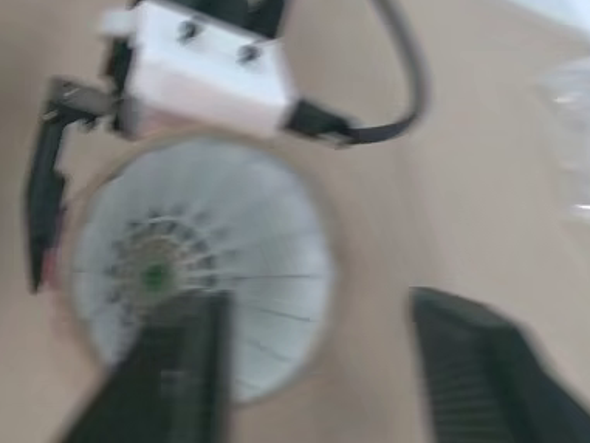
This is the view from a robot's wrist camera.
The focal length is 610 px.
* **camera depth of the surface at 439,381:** 8.7 cm
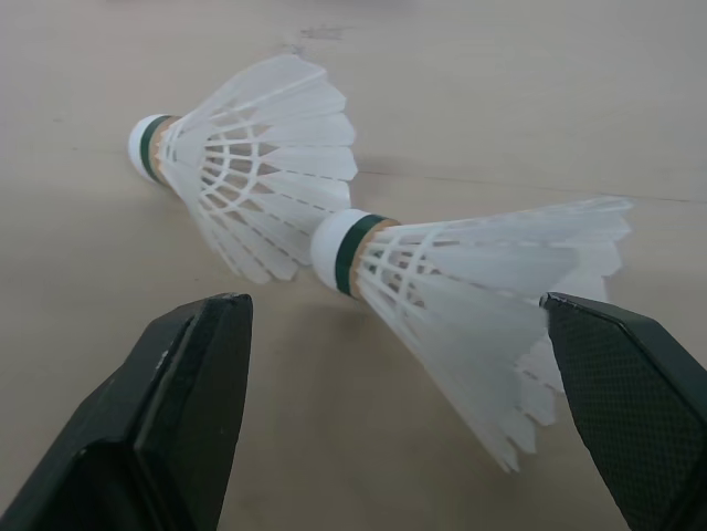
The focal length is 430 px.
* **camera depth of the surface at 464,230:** 10.9 cm
